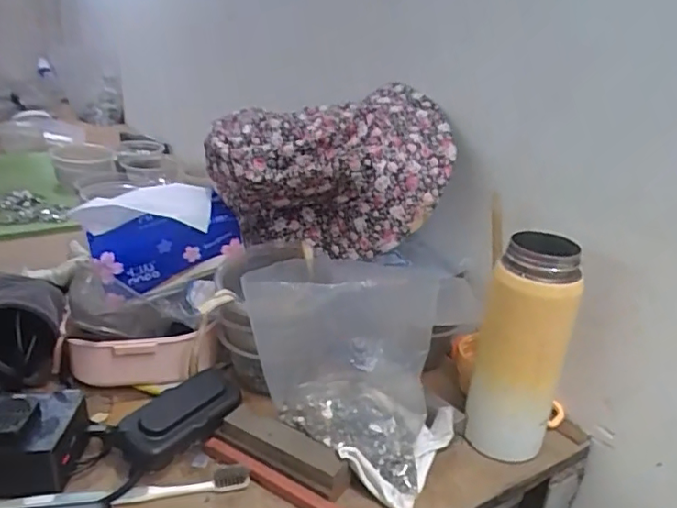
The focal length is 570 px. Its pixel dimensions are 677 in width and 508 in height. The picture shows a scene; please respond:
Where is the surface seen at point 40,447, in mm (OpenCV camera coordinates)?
(-214, 139, 407)

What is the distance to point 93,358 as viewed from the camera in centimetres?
53.0

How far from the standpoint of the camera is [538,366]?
0.448 metres

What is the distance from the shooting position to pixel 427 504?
44.4 cm

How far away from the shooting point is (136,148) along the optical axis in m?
1.362

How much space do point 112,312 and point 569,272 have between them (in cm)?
40.8

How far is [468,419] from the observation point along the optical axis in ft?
1.677

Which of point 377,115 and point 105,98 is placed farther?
point 105,98

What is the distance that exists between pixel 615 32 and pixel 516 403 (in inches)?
14.14

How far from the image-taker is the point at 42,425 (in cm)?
44.3

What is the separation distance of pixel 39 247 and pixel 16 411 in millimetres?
502

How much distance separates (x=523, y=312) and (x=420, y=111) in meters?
0.270

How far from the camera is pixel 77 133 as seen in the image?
4.848ft

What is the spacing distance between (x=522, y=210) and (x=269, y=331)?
1.016 ft

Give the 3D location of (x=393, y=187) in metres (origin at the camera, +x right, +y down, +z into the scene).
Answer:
(0.053, -0.064, 0.541)

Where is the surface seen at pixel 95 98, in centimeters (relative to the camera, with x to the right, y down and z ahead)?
(-80.6, -51.7, 187.8)

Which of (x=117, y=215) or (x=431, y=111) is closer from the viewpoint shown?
(x=117, y=215)

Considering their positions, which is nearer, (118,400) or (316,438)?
(316,438)

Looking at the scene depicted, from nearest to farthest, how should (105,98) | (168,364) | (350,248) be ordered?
(168,364)
(350,248)
(105,98)

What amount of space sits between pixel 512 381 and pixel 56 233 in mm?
755

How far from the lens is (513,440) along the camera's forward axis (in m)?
0.494

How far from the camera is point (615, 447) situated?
517 mm

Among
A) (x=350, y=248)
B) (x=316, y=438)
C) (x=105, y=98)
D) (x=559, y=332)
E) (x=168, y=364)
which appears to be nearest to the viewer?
(x=559, y=332)
